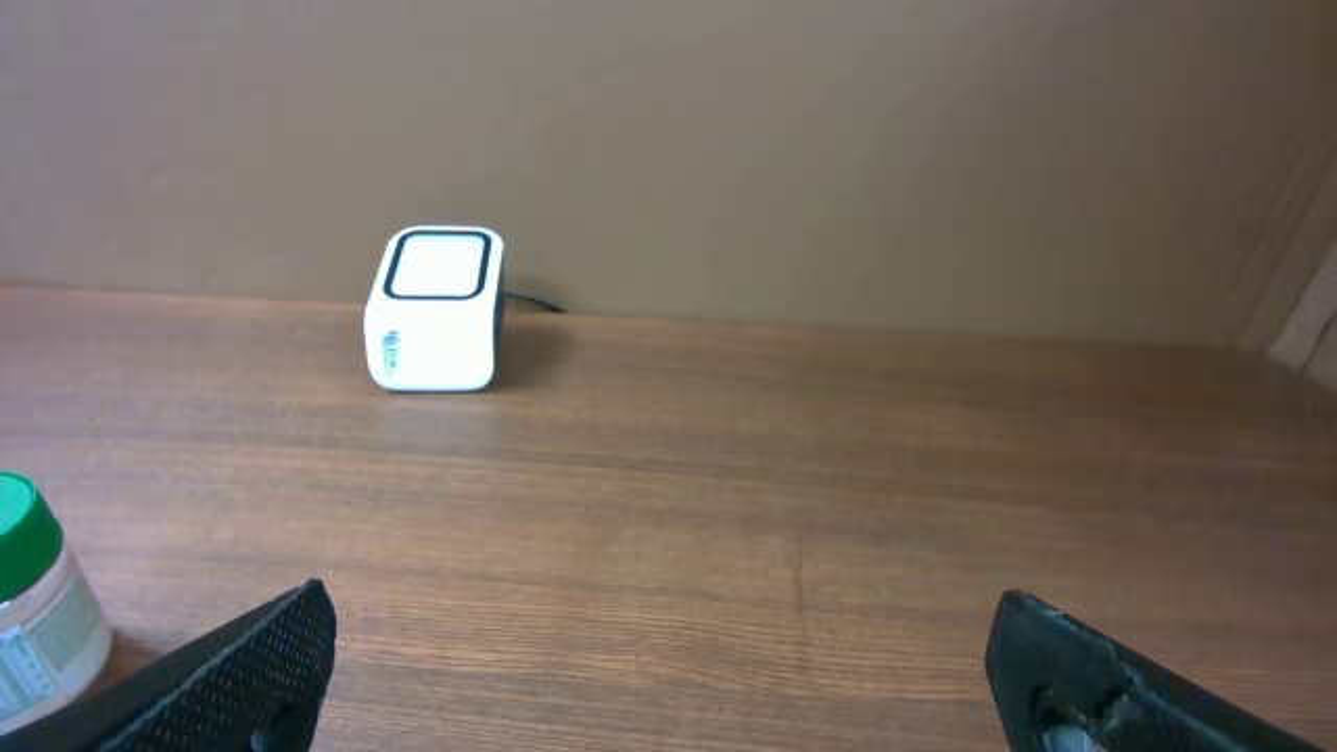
**Question:** Suppose the white scanner stays put and the jar gets nudged away from it. Seen from the camera, does the jar slide right or left?
**Answer:** left

**Question:** Splitting the image down the middle, would the left piece hold more or less of the white scanner than the right piece?
**Answer:** more

**Question:** Is the jar closest to the left or right edge of the photo?
**Answer:** left

**Question:** Is it correct to say that the white scanner sits nearer to the camera than the jar?
**Answer:** no

